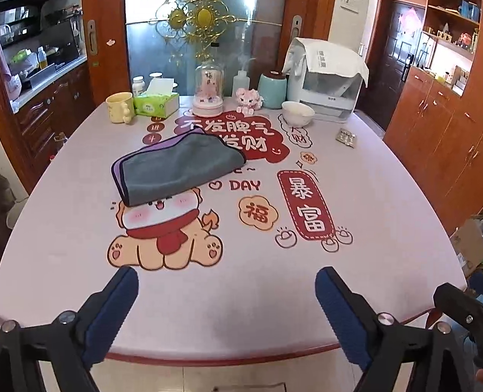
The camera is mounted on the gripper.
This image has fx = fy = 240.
Judge whether the yellow mug at [119, 108] lies more than 20 inches away from the camera.

yes

What's the z-distance of the spot at pixel [33, 127] from the camera? Measure in inches. Number only.

41.4

For the covered appliance at [327, 80] and the pink table at [378, 214], whose distance to the camera is larger?

covered appliance

How far away does the white bowl at [297, 114] sit from the point where this was shot? Measure in inches. Number only.

28.3

